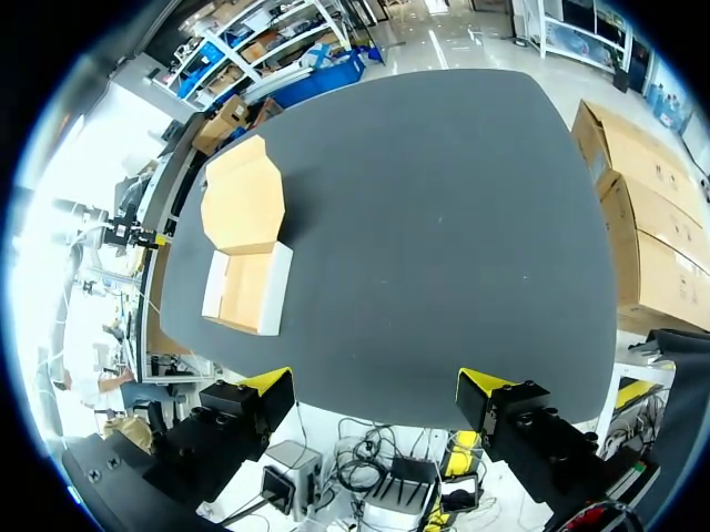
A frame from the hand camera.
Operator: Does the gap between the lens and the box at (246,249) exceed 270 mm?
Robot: Yes.
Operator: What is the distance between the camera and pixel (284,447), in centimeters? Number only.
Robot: 91.5
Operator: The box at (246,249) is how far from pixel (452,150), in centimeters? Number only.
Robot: 39.8
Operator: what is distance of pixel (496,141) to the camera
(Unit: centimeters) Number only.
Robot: 28.2
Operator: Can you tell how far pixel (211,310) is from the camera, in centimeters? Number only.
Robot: 40.0
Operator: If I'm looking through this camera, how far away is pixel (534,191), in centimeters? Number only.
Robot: 24.8
